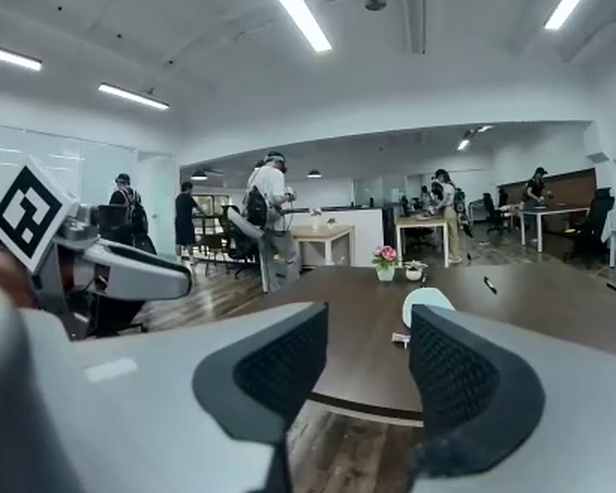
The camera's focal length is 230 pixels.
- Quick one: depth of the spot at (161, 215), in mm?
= 4554
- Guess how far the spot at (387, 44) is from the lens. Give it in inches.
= 89.2
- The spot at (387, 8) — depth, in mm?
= 1617
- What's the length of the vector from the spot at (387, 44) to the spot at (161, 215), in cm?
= 521.6
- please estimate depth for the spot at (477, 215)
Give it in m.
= 4.296
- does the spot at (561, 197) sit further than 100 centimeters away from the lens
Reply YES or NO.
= YES
